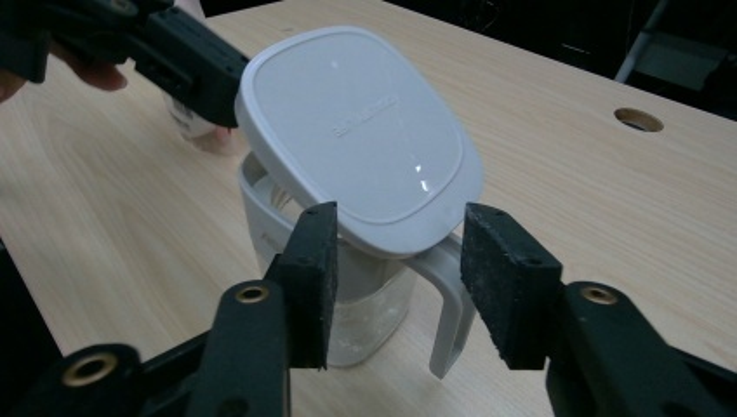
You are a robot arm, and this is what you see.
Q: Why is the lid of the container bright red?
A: It isn't red; the lid is pale grey.
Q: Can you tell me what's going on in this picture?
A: Black gripper jaws are in front of a clear container with a handle and a tilted pale grey lid on a light wood-grain table, while another black gripper touches the lid from the upper left.
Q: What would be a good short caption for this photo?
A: Robot grippers at a lidded container
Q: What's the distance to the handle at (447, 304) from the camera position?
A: approx. 13.8 cm
